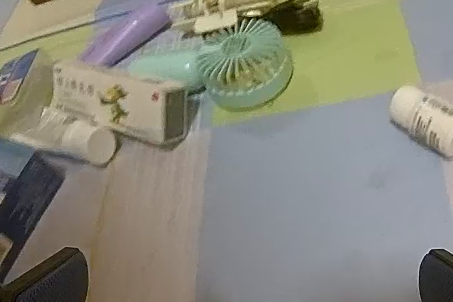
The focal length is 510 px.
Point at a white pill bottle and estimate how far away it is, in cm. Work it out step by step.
Pixel: (431, 120)
Edges: (416, 141), (442, 99)
Size in the image = sqrt((442 - 416)^2 + (141 - 99)^2) = 49 px
Physical size ≈ 2.9 cm
Distance = focal length * physical size / size in the image = 510 * 2.9 / 49 = 30.2 cm
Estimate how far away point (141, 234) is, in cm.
32.0
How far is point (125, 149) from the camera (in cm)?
37.4
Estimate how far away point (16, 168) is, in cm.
33.6
